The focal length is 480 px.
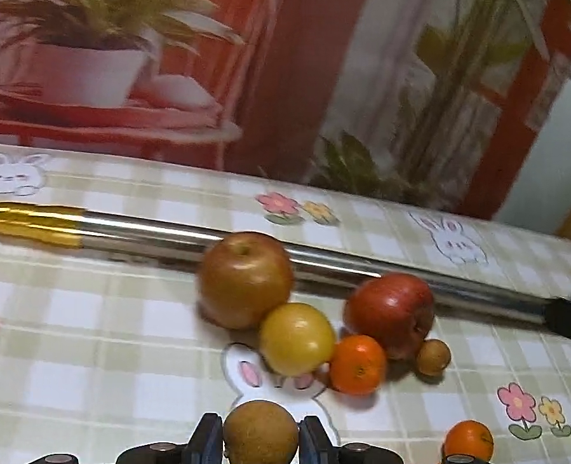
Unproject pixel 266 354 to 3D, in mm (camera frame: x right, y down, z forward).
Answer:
(-11, 74, 284)

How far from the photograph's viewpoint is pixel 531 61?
2.124 feet

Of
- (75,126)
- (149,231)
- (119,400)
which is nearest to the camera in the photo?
(119,400)

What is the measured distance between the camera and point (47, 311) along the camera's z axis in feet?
0.92

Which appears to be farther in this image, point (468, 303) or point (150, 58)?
point (150, 58)

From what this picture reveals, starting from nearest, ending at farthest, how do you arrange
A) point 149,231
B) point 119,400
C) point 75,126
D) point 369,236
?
point 119,400 < point 149,231 < point 369,236 < point 75,126

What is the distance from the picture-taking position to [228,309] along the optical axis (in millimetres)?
291

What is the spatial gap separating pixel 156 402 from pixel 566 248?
60.5 cm

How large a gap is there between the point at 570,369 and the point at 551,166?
0.76 m

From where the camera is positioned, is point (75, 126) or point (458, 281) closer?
point (458, 281)

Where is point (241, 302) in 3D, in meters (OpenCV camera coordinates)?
(-0.027, 0.043, 0.289)

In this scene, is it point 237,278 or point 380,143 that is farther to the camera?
point 380,143

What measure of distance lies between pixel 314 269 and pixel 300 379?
0.300 ft

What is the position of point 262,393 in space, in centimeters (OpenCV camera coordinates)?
(-1.4, 9.8, 27.9)

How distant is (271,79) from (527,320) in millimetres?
422

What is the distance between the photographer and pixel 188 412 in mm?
255

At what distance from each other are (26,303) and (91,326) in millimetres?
49

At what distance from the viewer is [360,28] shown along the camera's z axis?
0.58 metres

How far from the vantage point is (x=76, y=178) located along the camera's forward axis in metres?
0.41

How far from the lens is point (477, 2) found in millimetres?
579

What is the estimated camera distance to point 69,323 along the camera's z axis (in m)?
0.28

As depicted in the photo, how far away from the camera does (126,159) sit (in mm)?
461

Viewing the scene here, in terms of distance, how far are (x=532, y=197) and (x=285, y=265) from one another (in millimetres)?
929
